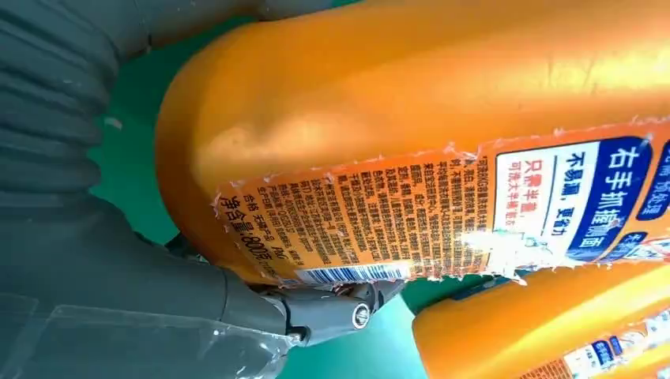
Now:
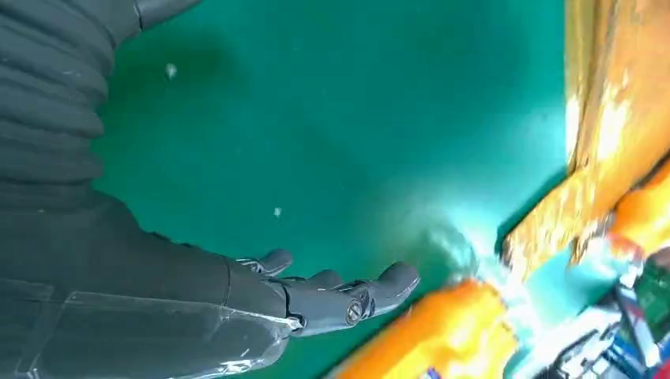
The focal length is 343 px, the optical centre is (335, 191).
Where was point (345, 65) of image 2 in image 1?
out of view
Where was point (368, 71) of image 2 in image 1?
out of view
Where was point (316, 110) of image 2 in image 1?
out of view
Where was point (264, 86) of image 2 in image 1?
out of view
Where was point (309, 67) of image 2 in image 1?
out of view
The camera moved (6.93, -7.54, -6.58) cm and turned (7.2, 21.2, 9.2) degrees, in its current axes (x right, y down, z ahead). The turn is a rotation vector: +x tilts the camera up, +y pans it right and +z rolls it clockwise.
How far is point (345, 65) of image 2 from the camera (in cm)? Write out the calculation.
In image 1: out of view, so can't triangulate
Depth ~ 18.3 cm
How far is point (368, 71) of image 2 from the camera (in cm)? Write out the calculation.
In image 1: out of view, so can't triangulate
Depth ~ 19.1 cm
